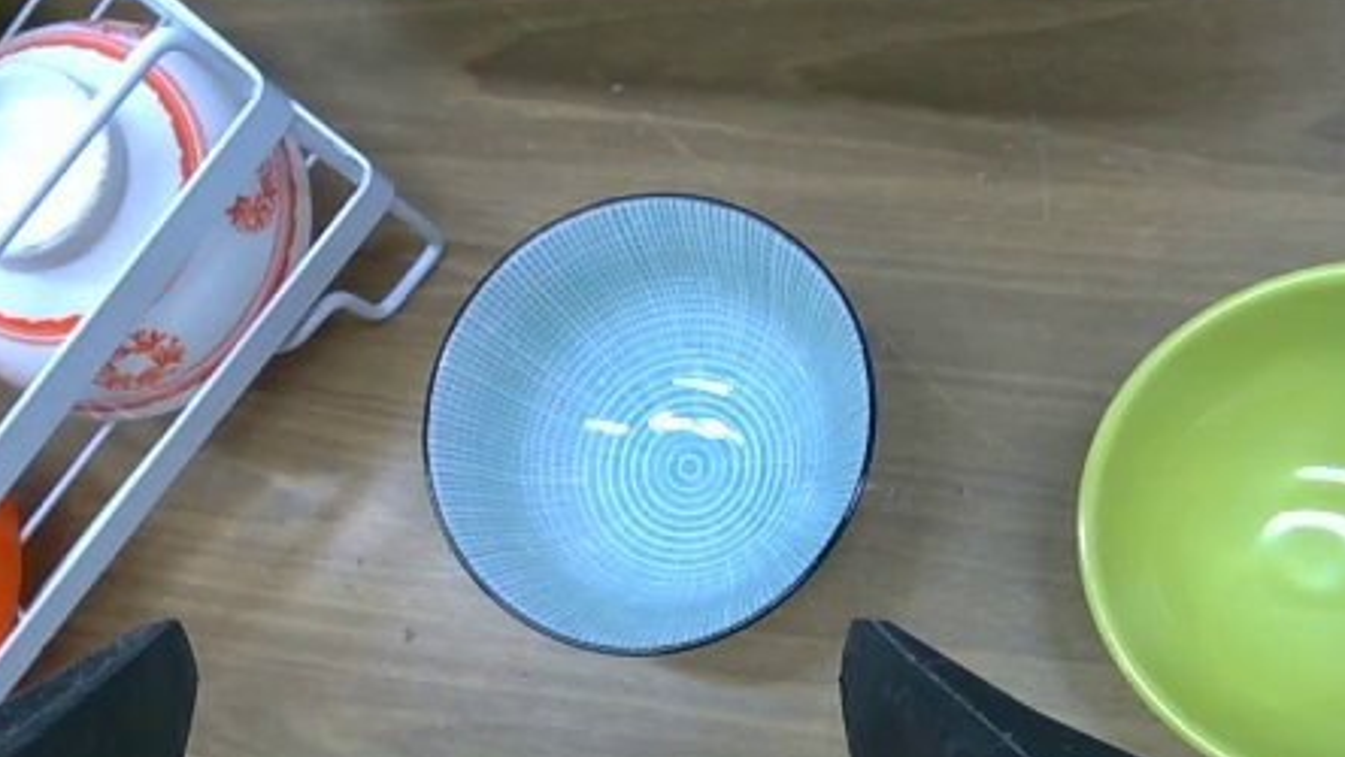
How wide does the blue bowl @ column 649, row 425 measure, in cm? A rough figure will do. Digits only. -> 11
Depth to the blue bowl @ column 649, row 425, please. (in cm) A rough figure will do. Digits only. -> 32
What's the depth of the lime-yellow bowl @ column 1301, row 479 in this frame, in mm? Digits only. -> 267
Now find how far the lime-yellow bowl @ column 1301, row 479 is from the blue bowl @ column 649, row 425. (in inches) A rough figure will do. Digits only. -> 6
